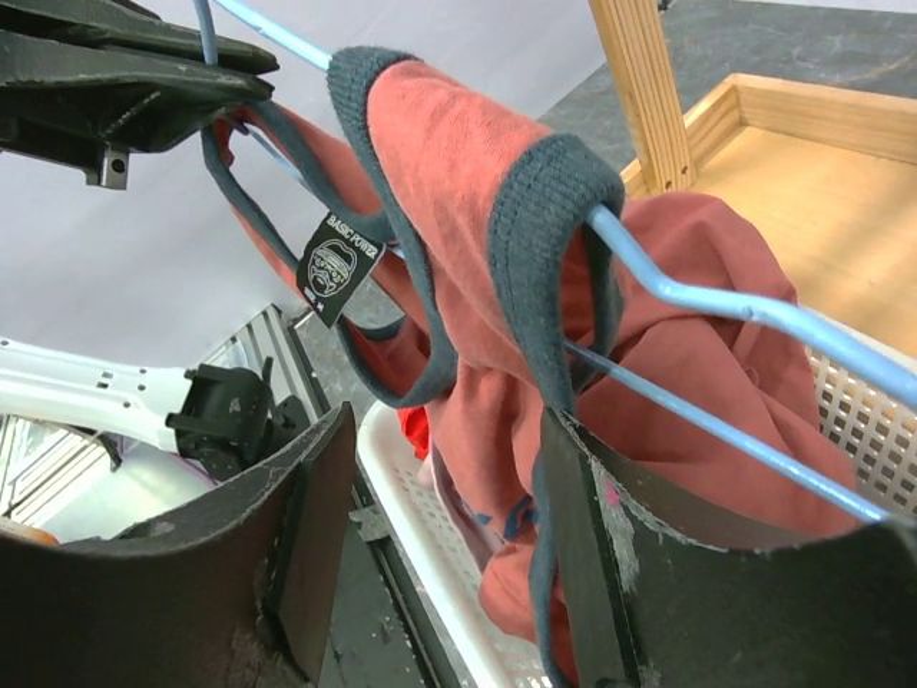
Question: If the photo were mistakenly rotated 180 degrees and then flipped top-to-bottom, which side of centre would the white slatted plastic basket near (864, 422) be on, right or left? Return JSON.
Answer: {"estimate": "left"}

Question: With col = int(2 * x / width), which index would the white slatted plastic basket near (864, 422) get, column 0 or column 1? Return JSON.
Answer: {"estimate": "column 1"}

